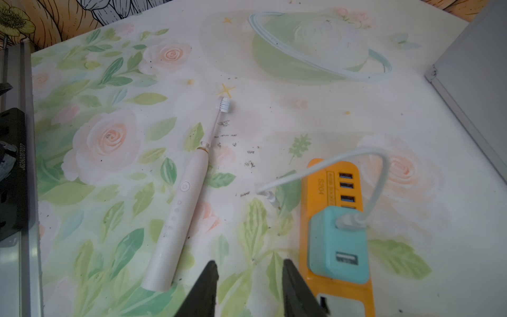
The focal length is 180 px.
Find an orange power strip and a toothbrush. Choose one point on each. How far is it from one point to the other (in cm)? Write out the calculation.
Orange power strip: at (323, 189), depth ≈ 16.5 cm
Toothbrush: at (161, 270), depth ≈ 15.9 cm
Difference across the image ≈ 16.2 cm
Depth difference = 16.5 - 15.9 = 0.6 cm
Total distance = √(difference across the image² + depth difference²) = √(16.2² + 0.6²) = 16.2 cm
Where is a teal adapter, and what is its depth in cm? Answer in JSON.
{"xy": [337, 247], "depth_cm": 10.6}
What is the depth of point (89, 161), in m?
0.233
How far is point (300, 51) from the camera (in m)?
0.300
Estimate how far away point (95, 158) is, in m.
0.234
